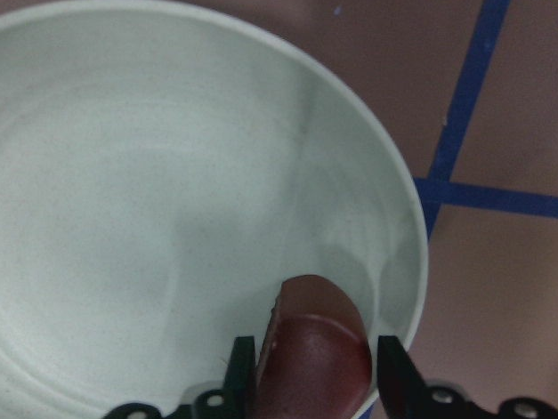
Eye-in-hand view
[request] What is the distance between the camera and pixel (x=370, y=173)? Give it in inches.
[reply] 5.7 inches.
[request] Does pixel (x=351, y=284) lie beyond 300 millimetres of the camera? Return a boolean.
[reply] False
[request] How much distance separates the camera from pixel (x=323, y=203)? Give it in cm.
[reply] 16.1 centimetres.
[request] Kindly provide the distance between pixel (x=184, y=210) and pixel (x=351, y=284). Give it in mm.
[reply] 75 millimetres.
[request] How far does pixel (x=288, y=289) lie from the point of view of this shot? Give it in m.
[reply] 0.165 metres.
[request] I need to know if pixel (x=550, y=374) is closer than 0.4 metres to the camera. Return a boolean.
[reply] True
